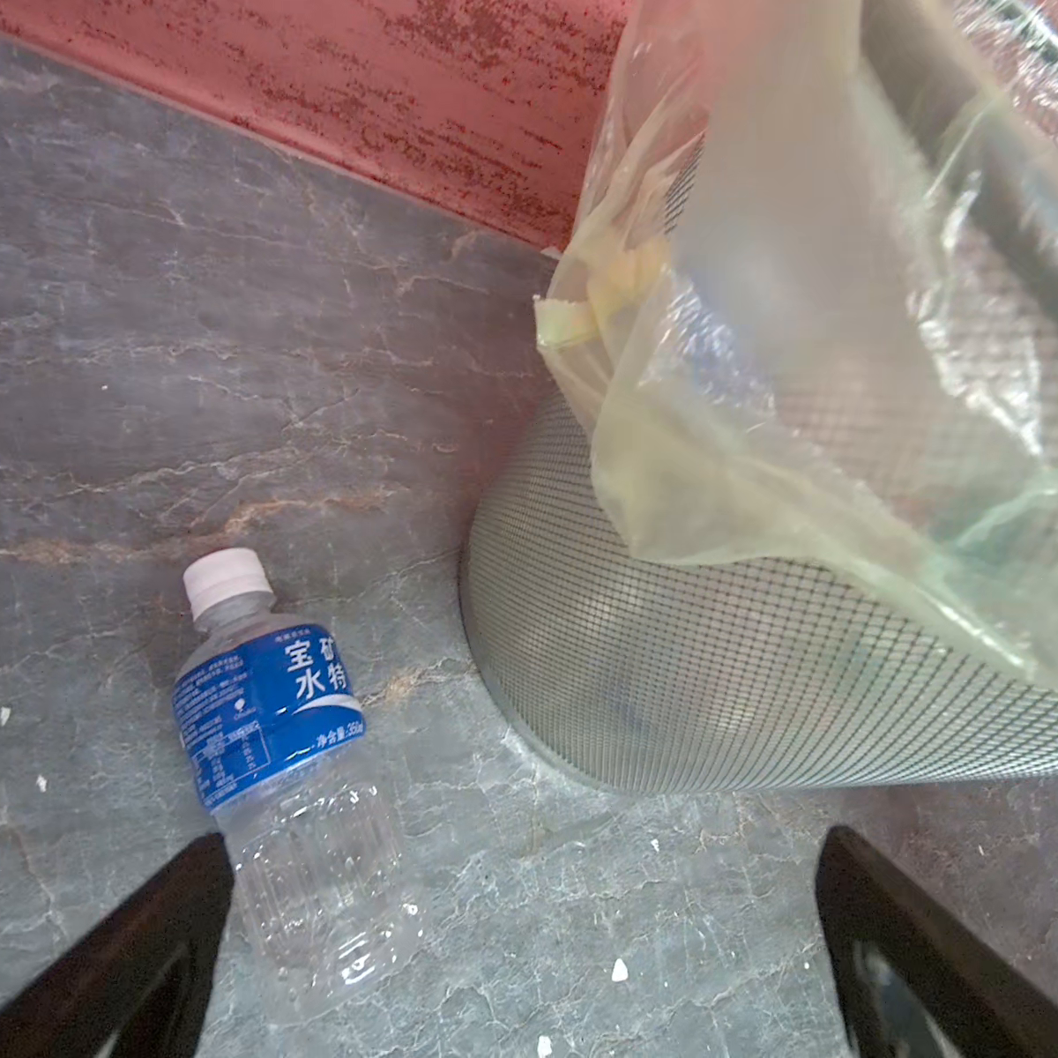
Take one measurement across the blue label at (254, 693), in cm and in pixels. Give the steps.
Real span ≈ 4.5 cm
Edges: (233, 650), (291, 766)
Span in pixels = √((291 − 233)² + (766 − 650)²) = 130 px
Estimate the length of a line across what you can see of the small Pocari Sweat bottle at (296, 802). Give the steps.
Real span ≈ 18.0 cm
Edges: (219, 551), (356, 994)
Span in pixels = √((356 − 219)² + (994 − 551)²) = 464 px
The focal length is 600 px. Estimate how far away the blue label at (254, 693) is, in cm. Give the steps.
Distance from the camera = focal length × real span / span in pixels = 600 × 4.5 / 130 = 20.8 cm
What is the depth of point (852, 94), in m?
0.098
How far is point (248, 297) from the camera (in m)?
0.358
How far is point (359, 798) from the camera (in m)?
0.274
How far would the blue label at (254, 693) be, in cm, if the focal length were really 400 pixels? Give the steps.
Distance from the camera = focal length × real span / span in pixels = 400 × 4.5 / 130 = 13.8 cm
